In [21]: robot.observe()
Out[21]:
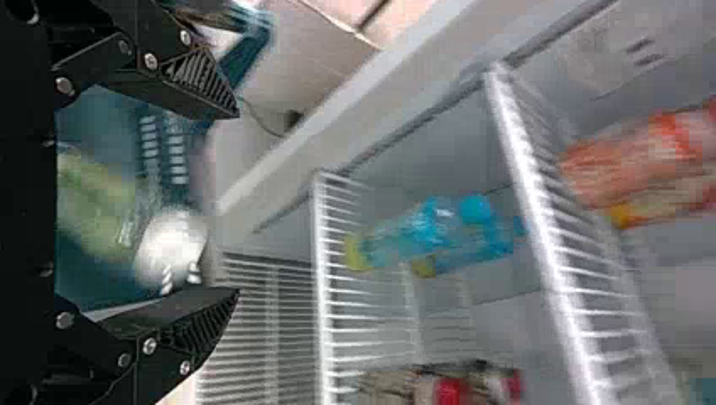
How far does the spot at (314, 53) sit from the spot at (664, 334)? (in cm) roughly 119.9 cm
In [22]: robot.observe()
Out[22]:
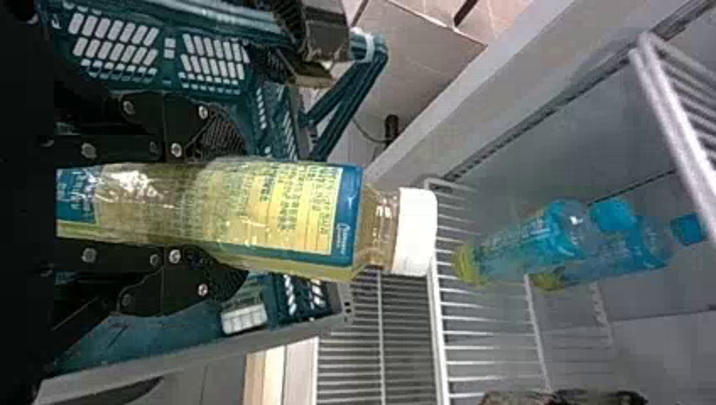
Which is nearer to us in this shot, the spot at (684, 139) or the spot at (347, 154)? the spot at (684, 139)
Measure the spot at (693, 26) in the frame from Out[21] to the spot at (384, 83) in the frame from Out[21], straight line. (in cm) roughly 31.0 cm
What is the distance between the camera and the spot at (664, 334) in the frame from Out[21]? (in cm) roughly 47.3 cm
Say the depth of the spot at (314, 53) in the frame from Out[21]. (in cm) roughly 127.6 cm
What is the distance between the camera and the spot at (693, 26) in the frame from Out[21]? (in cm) roughly 36.2 cm
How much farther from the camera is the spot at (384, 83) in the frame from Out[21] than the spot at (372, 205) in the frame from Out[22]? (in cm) 23.2 cm
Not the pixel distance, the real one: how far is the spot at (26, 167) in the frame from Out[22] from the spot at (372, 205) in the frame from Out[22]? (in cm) roughly 11.1 cm
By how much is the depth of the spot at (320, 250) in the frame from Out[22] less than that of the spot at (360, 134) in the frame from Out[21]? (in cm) 32.3 cm
